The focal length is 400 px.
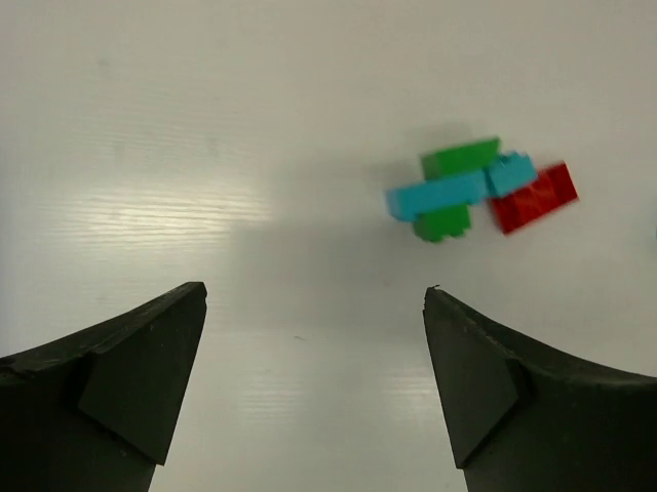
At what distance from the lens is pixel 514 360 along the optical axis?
79 mm

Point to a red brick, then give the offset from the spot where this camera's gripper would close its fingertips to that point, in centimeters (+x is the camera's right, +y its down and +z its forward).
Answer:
(534, 198), offset (15.8, -5.5, 14.7)

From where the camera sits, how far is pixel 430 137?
0.303 meters

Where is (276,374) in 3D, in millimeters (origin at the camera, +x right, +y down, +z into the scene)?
(-39, 95, 306)

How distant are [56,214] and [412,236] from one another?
25.5cm

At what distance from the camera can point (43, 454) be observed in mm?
68

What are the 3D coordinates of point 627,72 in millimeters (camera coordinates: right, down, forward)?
(237, -141, 316)

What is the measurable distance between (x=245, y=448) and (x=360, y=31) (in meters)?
0.324

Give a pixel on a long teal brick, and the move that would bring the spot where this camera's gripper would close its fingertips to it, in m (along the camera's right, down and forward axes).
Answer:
[436,195], offset (0.080, -0.054, 0.125)

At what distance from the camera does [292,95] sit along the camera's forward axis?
0.948 feet

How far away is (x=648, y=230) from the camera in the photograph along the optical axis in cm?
33.0

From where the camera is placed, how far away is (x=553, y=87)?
12.21 inches

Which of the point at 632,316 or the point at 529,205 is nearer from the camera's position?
the point at 529,205

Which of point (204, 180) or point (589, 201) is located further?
point (589, 201)

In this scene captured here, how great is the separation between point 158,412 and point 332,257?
202 mm

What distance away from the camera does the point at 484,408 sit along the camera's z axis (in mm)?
91

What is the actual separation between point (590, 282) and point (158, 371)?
342 mm

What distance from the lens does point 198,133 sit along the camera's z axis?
28.4 centimetres

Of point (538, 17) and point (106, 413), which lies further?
point (538, 17)
